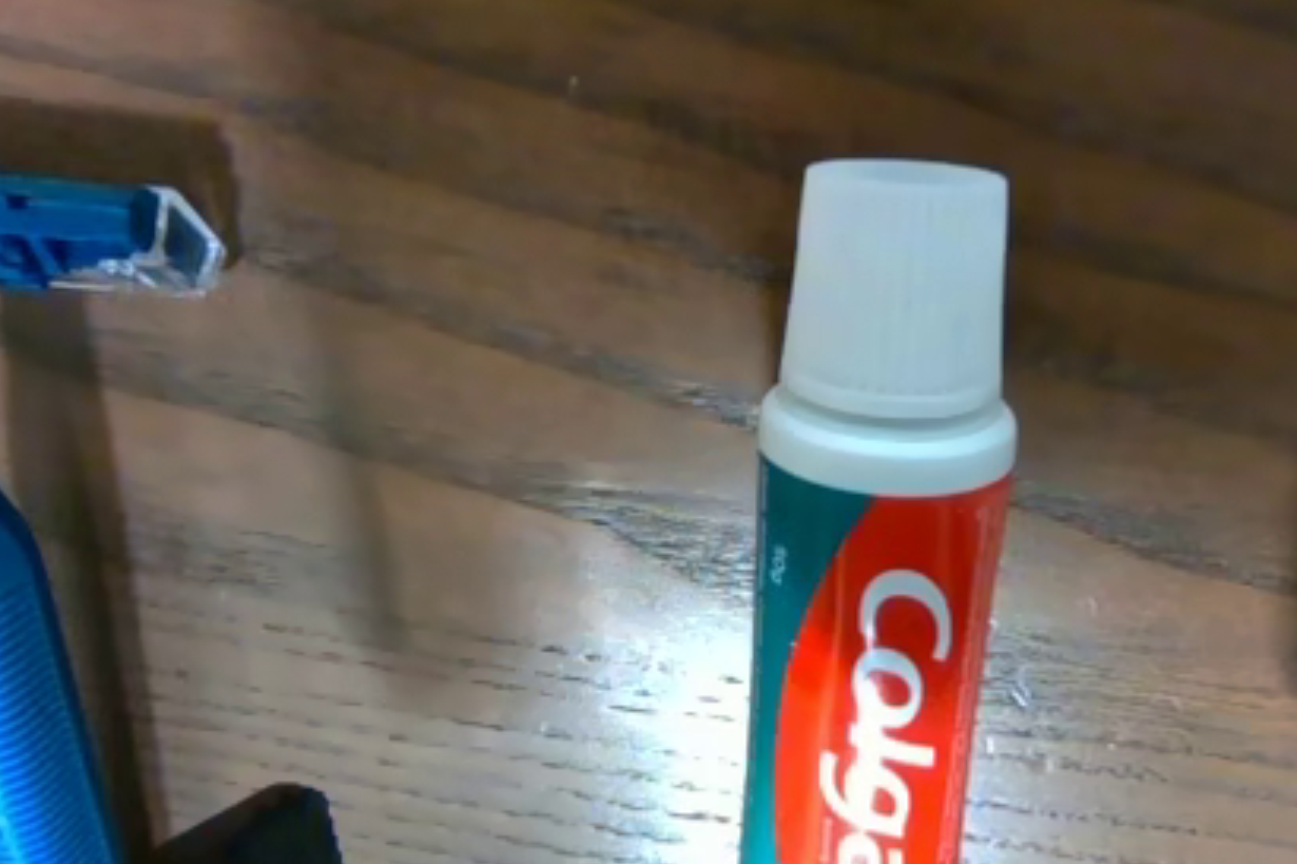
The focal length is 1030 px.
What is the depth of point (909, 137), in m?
0.091
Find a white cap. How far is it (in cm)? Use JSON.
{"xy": [896, 321], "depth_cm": 7.8}
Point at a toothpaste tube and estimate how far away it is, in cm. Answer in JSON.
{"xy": [890, 435], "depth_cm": 7.9}
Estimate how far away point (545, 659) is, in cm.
11.0
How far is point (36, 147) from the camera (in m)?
0.093
